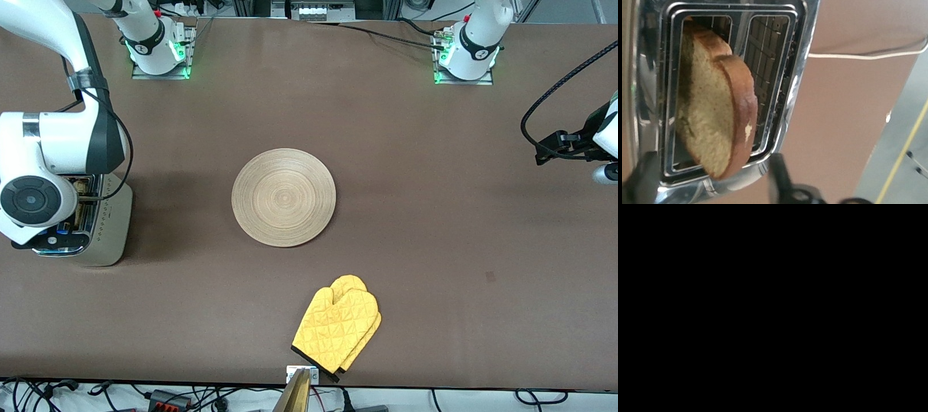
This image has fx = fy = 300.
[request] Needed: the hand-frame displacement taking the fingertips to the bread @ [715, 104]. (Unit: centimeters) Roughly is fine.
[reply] 0 centimetres to the left, 2 centimetres up, 5 centimetres forward
